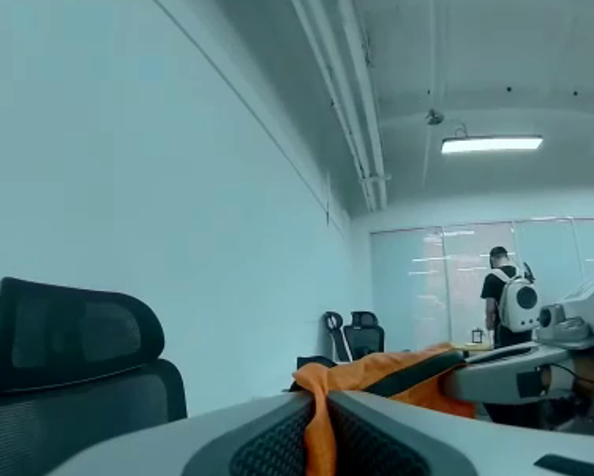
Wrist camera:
Camera-wise, the spot at column 346, row 268 or the spot at column 207, row 200, which is closer? The spot at column 207, row 200
Find the distance between the spot at column 432, row 302 and the camera. No need to be exact. 308 centimetres
For this image, determine the depth of the spot at column 136, row 230. No need to be exact. 61 centimetres
For my depth test, please say which of the spot at column 452, row 332 and the spot at column 177, row 83 is the farther object. The spot at column 452, row 332
Depth of the spot at column 161, row 318 from the viewer? No need to be exact. 63 centimetres
